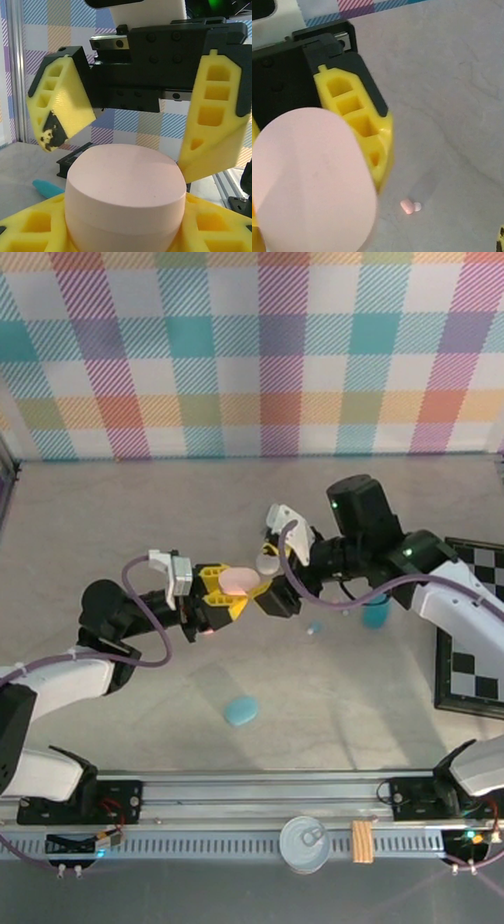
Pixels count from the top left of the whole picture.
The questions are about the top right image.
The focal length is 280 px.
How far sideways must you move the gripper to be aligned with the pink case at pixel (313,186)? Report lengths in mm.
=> Left: 22 mm
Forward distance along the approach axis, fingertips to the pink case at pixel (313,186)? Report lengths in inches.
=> 0.2 in
